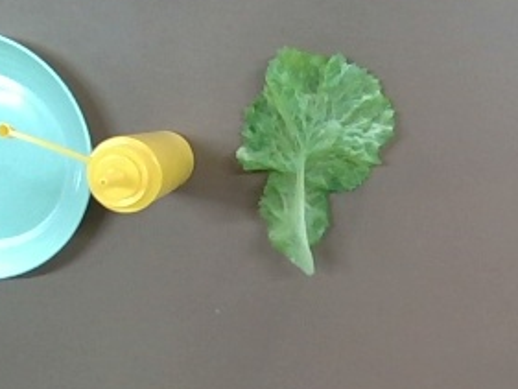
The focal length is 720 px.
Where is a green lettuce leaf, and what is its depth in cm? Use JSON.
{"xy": [319, 120], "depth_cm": 56.2}
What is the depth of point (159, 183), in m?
0.457
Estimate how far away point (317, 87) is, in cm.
56.4
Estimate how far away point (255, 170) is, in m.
0.588
